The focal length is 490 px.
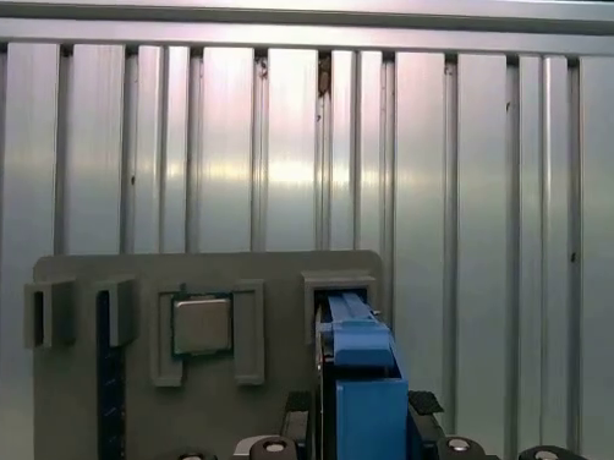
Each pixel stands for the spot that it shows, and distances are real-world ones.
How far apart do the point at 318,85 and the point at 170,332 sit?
17.4 cm

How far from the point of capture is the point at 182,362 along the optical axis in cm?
28.4

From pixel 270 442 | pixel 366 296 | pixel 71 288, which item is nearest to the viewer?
pixel 270 442

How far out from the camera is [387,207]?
0.303m

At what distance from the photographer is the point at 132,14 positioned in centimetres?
30.5

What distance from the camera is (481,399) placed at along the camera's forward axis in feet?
0.976

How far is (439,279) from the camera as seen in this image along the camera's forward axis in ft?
0.982

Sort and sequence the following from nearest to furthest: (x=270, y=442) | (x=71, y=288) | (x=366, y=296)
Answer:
1. (x=270, y=442)
2. (x=366, y=296)
3. (x=71, y=288)

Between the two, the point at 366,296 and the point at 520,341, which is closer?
the point at 366,296

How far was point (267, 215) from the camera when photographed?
0.988 feet

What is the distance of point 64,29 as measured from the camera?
0.996 feet

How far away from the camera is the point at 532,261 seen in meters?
0.301

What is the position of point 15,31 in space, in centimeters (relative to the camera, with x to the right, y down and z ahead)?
(-18.0, -12.3, 30.3)

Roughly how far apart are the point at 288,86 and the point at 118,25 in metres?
0.112

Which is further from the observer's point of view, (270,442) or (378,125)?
(378,125)

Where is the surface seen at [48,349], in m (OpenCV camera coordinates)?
(-0.152, 0.070, 0.290)

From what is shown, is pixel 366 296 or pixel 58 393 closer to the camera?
pixel 366 296

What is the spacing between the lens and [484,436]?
0.296 metres

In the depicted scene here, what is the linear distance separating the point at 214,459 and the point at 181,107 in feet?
0.786

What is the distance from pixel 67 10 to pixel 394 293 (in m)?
0.268

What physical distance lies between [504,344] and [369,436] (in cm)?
19.5

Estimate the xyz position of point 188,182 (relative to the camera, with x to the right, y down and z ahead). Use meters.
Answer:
(-0.073, -0.029, 0.305)

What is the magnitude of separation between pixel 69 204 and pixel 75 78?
78 millimetres
